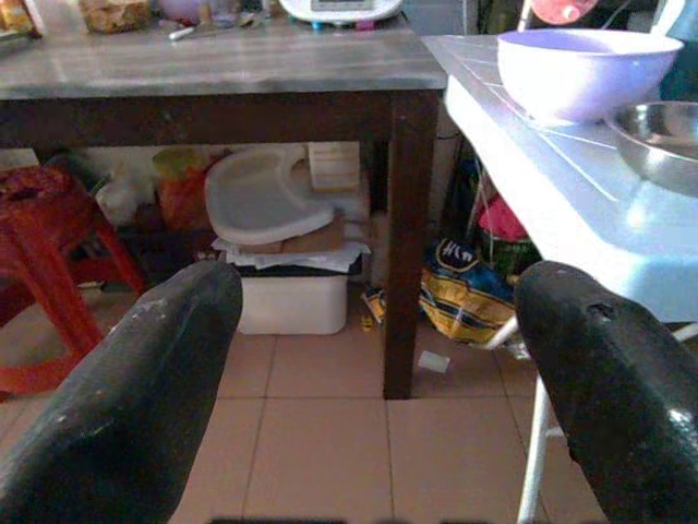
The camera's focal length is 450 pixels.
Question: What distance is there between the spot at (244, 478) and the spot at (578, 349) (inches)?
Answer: 35.5

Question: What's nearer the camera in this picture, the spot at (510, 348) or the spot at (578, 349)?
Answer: spot at (578, 349)

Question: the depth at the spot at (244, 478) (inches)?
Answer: 33.4

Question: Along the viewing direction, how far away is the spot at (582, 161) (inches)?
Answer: 12.7

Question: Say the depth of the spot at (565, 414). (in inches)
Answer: 3.2

